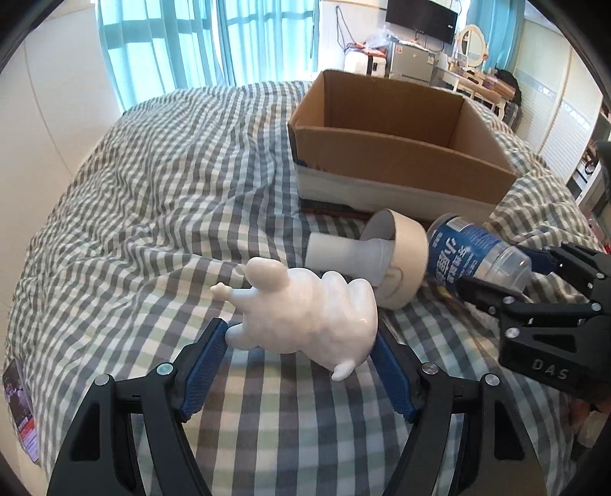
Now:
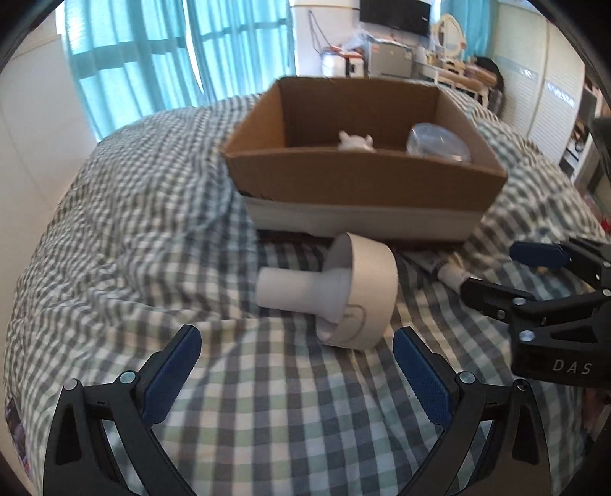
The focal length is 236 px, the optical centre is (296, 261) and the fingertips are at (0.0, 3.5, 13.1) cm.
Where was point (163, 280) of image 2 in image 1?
[214, 237]
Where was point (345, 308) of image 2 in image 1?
[387, 270]
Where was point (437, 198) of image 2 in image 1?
[459, 187]
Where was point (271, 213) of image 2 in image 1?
[322, 184]
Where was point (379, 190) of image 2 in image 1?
[416, 174]
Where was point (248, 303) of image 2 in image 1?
[295, 263]
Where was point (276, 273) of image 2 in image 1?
[323, 239]
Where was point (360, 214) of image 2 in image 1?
[396, 193]
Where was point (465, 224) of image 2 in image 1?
[480, 213]
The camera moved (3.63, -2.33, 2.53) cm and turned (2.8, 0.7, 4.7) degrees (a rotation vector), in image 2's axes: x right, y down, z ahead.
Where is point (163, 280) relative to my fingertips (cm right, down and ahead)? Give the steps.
In image 1: (214, 237)
Lens distortion: too large to triangulate
Depth ≈ 18.0 cm
Right of the camera ≈ -11.5 cm
Down from the camera ≈ 1.6 cm
Offset = (right, down, depth) - fingertips = (-11.5, 1.6, 18.0) - (0.0, 3.5, 13.1) = (-11.5, -1.9, 4.9) cm
Would the fingertips close on that exact spot? no
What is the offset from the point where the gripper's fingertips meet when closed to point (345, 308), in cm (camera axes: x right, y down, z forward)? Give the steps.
In image 1: (387, 270)
Lens distortion: too large to triangulate
Depth ≈ 12.9 cm
Right of the camera = (x - centre x) * depth / focal length = (345 - 296) * 12.9 / 236 = 2.7 cm
Down from the camera = (y - centre y) * depth / focal length = (308 - 261) * 12.9 / 236 = 2.6 cm
Offset = (right, down, depth) - fingertips = (2.7, 2.6, 12.9) - (0.0, 3.5, 13.1) = (2.7, -0.9, -0.2) cm
Would the fingertips close on that exact spot? maybe
